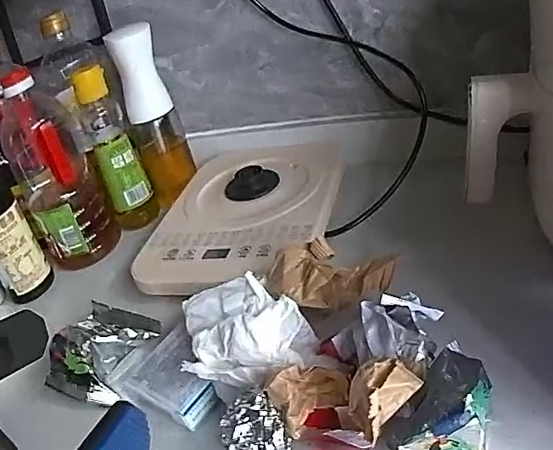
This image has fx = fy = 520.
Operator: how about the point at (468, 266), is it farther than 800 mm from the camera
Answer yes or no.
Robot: no
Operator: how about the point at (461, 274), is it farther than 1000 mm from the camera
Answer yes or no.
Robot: no
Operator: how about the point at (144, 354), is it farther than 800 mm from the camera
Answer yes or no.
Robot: no
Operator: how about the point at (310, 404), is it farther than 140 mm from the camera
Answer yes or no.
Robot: yes
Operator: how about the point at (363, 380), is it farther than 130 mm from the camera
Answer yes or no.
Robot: yes
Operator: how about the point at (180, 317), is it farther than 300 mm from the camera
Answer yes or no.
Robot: yes
